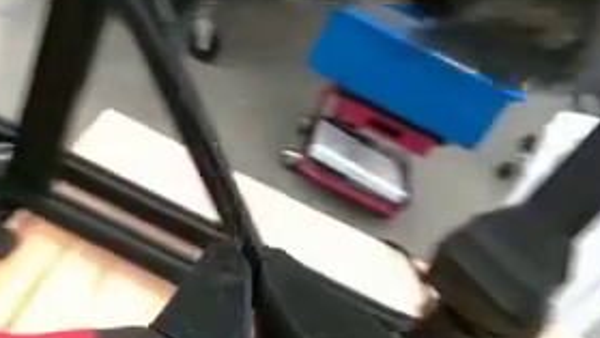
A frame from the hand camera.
**How far away does the spot at (396, 216) sit from the point where this was shot?**
Roughly 2.18 m.

**Compare the depth of the spot at (306, 141) and the spot at (581, 319); which is closer to the camera?**
The spot at (581, 319).

**please estimate depth for the spot at (345, 61)**
Roughly 1.94 m.

**How far away does the spot at (330, 138) sit from the point where this was shot?**
Roughly 2.14 m.

**If I'm looking through this camera, how far away is the spot at (26, 3)?**
Roughly 2.26 m.

**The spot at (422, 194) is how far from the camera?**
Roughly 2.35 m.

**Estimate, in the real 3D scene, the distance from the spot at (306, 141) to the spot at (581, 319).**
Roughly 0.85 m.

